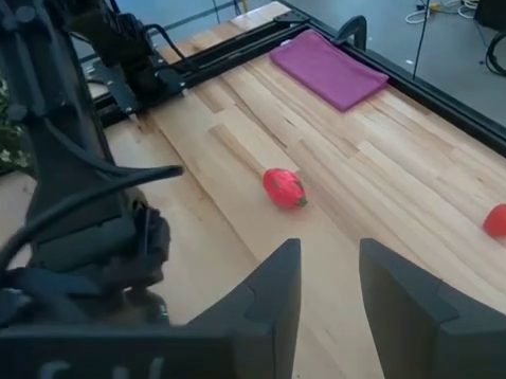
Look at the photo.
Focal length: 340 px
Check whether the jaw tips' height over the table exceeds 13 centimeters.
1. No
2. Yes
2
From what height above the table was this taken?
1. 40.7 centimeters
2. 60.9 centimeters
1
